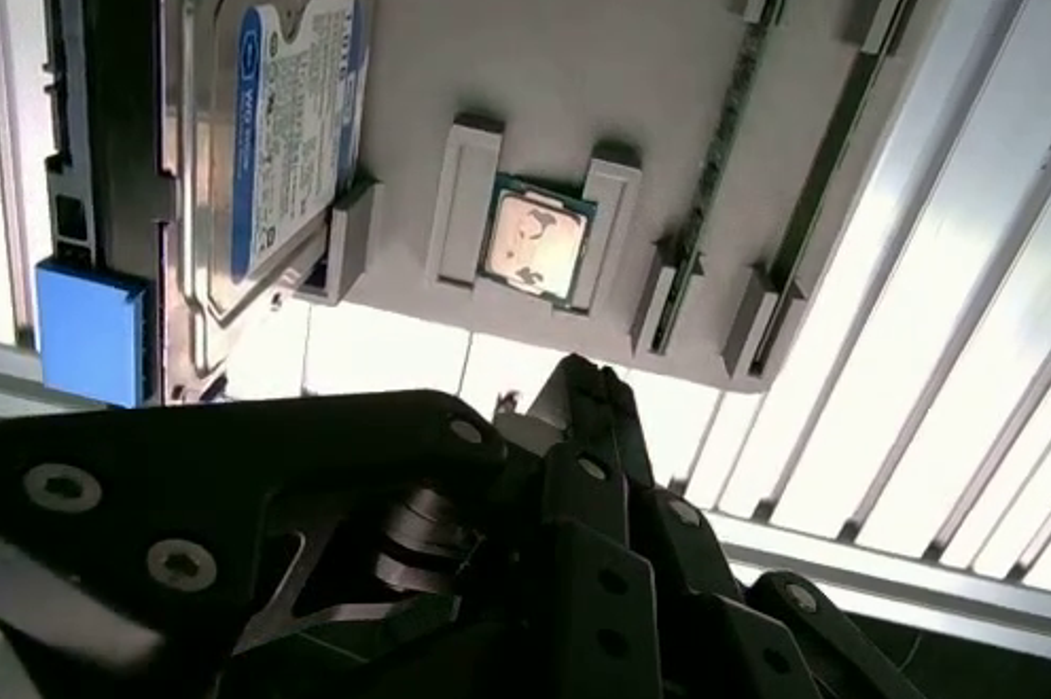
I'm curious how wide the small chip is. 3.3 centimeters.
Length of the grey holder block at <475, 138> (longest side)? 5.6 centimeters.
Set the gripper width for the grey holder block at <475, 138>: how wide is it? 1.9 centimeters.
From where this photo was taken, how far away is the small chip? 29.1 centimeters.
